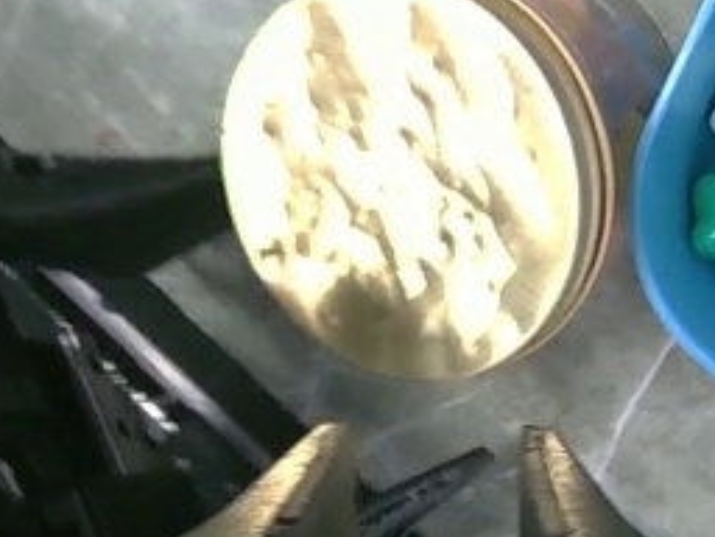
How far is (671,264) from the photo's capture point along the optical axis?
8.74 inches

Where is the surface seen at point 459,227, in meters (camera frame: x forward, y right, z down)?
(0.210, 0.020, -0.008)

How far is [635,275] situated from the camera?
0.861 feet

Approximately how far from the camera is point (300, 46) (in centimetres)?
21.9

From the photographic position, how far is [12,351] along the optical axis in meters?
0.265

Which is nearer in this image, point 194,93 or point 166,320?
point 194,93

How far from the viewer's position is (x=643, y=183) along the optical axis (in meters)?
0.211

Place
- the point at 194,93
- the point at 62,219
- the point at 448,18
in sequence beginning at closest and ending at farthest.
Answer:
1. the point at 448,18
2. the point at 62,219
3. the point at 194,93

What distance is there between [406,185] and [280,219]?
3.3 cm

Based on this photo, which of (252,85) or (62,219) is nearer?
(252,85)

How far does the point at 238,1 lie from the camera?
31.0cm

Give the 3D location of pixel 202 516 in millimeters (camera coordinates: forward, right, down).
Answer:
(302, -42, 67)

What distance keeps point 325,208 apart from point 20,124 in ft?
0.602

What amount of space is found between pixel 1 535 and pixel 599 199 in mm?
147

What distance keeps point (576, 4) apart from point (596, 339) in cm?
9.1

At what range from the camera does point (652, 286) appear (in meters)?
0.215

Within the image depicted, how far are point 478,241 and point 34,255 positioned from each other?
11.8 centimetres

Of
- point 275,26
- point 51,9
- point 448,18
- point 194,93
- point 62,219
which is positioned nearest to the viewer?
point 448,18

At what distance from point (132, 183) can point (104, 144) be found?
0.288 ft

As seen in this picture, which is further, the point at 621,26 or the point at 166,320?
the point at 166,320

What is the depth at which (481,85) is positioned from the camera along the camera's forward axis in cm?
19.9

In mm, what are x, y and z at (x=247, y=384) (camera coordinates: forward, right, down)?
(350, -34, 37)

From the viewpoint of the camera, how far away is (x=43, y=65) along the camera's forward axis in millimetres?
361
